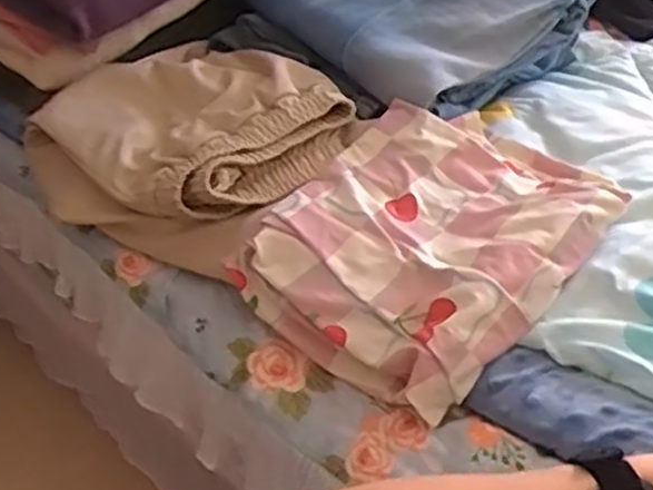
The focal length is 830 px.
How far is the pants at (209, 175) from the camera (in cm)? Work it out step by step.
Edge pixels: (25, 129), (354, 129)
Physical size ≈ 30.5 cm
Apparent size = 354 - 25 = 329 px
Distance = focal length · physical size / apparent size = 830 · 30.5 / 329 = 76.9 cm
